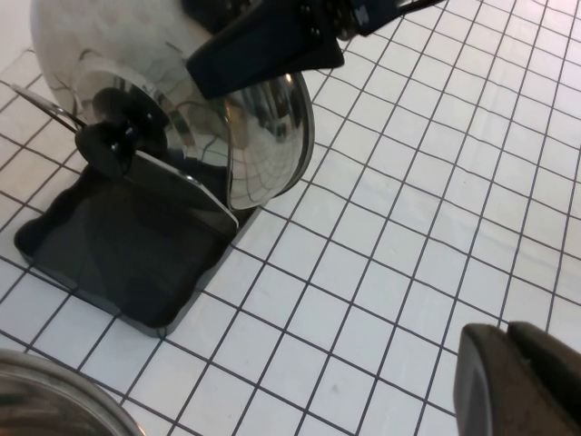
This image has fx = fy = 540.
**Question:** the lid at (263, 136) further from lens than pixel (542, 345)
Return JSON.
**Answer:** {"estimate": true}

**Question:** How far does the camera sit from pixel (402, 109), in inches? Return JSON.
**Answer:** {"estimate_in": 23.6}

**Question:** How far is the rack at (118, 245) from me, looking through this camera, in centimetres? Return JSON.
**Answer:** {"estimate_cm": 46.3}

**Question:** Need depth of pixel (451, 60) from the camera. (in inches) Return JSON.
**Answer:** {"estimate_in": 25.8}

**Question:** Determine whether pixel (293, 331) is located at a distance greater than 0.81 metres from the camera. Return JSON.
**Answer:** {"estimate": false}

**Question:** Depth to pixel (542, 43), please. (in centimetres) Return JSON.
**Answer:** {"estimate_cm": 69.8}

